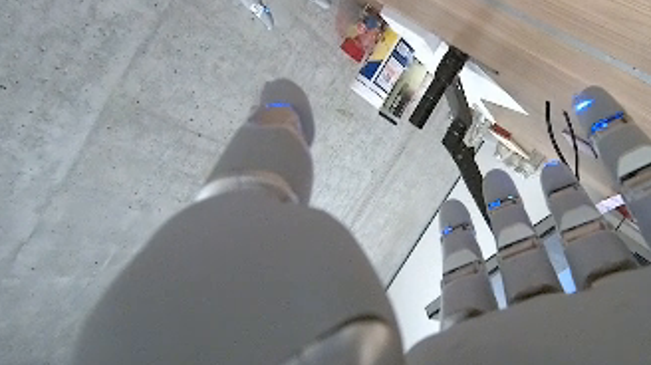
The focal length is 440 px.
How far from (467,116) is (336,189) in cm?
83.3

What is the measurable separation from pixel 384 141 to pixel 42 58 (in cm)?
114.4

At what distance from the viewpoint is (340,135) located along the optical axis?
5.356 feet

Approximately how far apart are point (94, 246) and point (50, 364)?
1.176 ft

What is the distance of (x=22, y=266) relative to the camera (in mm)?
1186

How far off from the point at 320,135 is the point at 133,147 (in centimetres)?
58.8

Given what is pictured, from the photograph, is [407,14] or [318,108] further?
[318,108]

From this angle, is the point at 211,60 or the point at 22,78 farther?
the point at 211,60

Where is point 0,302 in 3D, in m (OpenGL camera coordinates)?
(-0.722, -0.255, -1.198)

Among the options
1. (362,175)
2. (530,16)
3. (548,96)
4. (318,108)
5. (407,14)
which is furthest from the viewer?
(362,175)

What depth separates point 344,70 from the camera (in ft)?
4.84

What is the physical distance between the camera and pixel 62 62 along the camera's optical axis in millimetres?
1005

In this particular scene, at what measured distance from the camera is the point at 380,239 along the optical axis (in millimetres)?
2239

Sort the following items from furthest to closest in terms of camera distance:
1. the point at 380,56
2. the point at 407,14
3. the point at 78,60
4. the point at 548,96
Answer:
1. the point at 380,56
2. the point at 78,60
3. the point at 407,14
4. the point at 548,96

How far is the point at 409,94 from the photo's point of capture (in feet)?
4.49

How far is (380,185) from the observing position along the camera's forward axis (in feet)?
6.49

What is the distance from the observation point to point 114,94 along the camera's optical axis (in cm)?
109.4

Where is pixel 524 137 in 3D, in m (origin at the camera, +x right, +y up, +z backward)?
(0.601, 0.124, -1.229)

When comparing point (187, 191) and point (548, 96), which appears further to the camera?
point (187, 191)

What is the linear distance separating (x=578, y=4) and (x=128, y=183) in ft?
3.68

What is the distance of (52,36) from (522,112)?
0.97m

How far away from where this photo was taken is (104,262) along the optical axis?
1.32 m

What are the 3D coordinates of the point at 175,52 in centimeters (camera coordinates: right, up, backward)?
(-33.2, 27.8, -112.4)
